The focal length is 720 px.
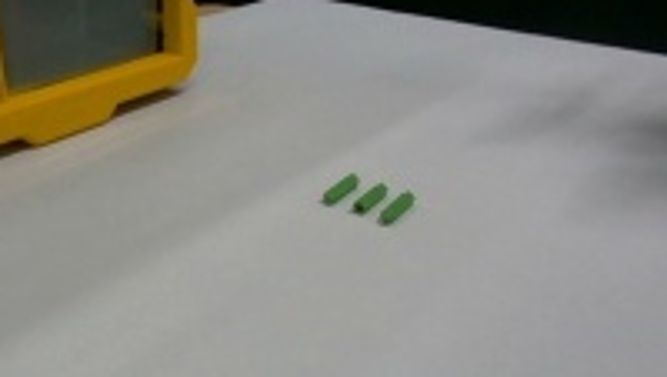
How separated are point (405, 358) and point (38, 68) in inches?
9.66

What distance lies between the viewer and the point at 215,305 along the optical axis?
24.4 centimetres

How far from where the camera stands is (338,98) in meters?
0.46

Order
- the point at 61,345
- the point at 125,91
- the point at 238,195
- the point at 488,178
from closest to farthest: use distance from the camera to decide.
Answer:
the point at 61,345, the point at 238,195, the point at 488,178, the point at 125,91

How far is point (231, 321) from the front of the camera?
237mm

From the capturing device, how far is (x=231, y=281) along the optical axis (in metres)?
0.26

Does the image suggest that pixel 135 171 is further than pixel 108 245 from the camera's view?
Yes

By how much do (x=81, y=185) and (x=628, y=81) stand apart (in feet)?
1.27

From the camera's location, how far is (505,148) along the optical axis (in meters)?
0.40

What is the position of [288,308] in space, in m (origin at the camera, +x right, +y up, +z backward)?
(-0.016, -0.042, -0.247)

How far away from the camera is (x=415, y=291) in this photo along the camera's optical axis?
26.6 centimetres

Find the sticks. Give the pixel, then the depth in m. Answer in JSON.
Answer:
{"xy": [368, 198], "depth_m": 0.326}

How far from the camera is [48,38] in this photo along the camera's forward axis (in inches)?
14.17

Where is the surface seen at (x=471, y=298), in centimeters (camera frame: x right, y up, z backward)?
(4.9, -4.0, -26.4)

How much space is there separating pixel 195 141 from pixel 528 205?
6.62 inches

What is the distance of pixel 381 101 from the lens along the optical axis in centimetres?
45.9

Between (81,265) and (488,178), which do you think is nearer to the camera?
(81,265)

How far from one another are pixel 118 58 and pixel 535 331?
276 millimetres
